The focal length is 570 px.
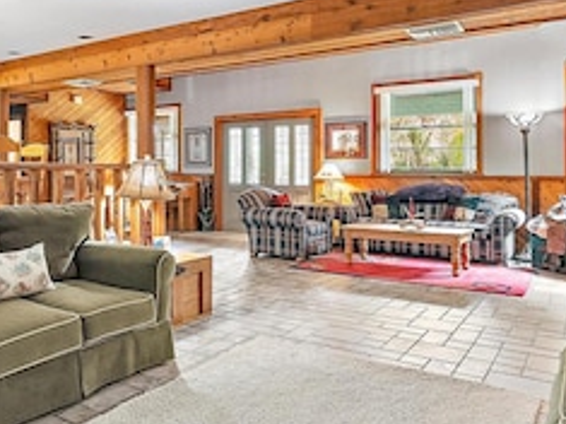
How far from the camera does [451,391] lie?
3197 millimetres

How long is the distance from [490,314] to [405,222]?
243 cm

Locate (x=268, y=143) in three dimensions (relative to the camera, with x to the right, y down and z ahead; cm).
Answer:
(-38, -120, 975)

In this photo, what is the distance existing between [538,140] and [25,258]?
7.15 m

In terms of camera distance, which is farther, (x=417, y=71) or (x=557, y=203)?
(x=417, y=71)

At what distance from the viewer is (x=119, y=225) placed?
15.1 feet

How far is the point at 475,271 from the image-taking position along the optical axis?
22.5ft

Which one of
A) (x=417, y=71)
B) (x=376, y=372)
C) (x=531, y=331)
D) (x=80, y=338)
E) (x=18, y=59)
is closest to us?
(x=80, y=338)

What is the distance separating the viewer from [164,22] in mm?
5567

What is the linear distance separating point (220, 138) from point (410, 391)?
7.47 m

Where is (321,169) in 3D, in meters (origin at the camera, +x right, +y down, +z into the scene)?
(0.45, -0.67, 8.88)

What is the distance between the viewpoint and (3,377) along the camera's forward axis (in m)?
2.29

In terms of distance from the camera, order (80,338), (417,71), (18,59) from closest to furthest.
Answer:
(80,338)
(18,59)
(417,71)

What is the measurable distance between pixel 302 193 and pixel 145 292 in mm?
6571

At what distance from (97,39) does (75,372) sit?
4.61 metres

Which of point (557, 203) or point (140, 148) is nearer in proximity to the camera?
point (140, 148)

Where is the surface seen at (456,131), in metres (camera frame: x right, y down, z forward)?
(2.32, -1.20, 8.74)

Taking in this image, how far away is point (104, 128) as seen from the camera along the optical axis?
395 inches

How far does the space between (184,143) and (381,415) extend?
27.0 feet

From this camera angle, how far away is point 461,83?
8.61 metres

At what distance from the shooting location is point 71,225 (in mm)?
3342

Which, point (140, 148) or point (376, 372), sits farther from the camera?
point (140, 148)

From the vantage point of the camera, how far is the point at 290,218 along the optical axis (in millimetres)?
7084
